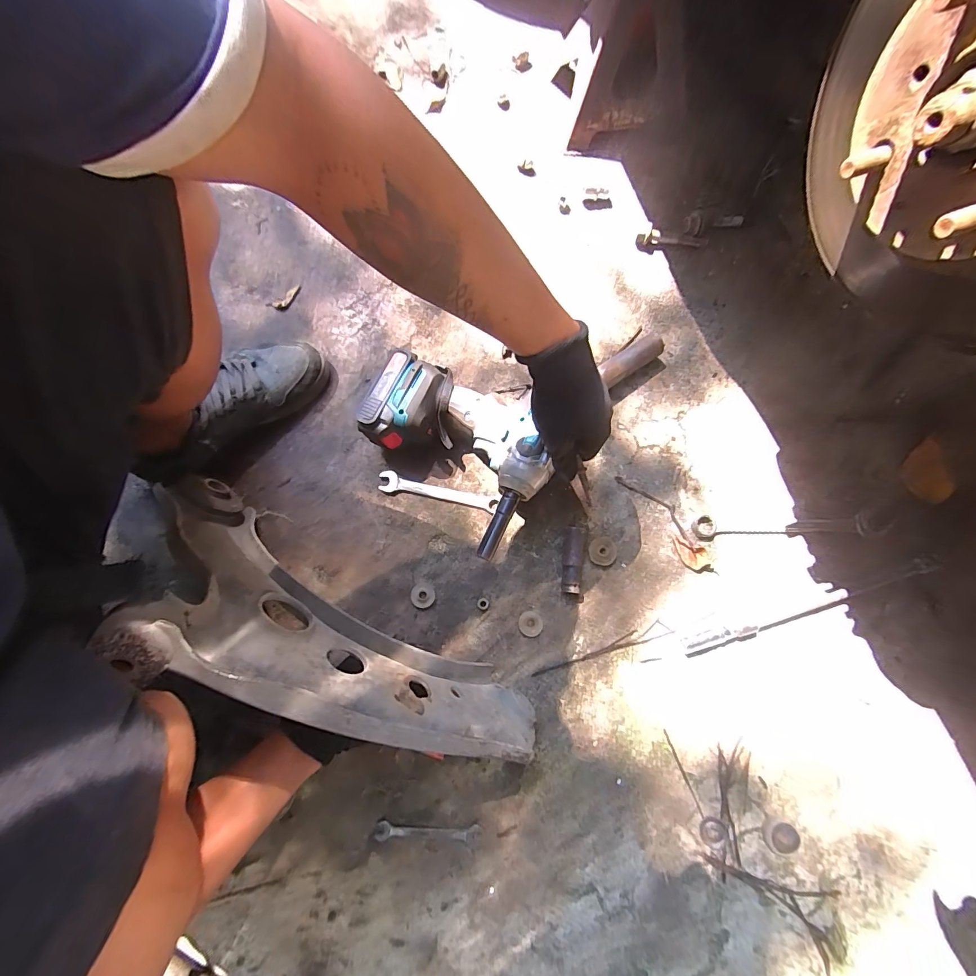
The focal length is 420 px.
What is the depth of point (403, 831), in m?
0.456
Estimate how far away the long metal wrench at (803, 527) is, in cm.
52.2
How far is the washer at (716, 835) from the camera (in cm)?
45.6
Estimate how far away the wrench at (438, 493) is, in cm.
54.1
